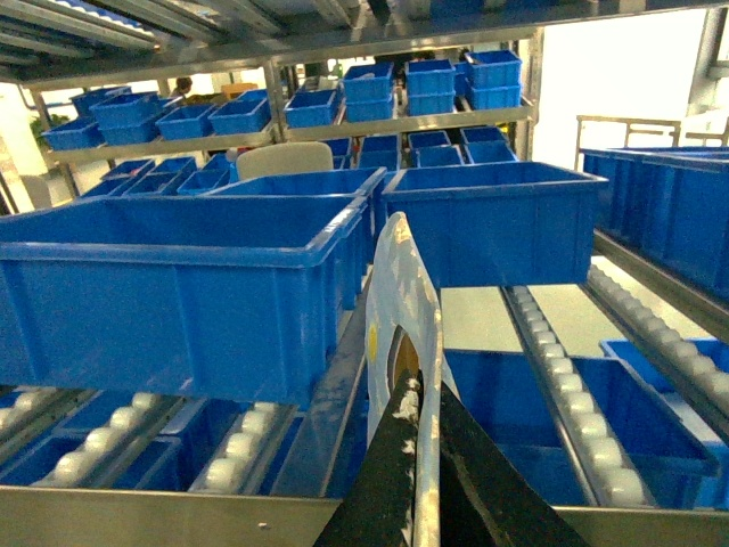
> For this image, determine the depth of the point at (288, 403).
19 inches
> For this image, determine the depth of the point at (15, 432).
19 inches
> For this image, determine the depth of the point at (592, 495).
14 inches
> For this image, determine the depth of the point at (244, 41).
39 inches
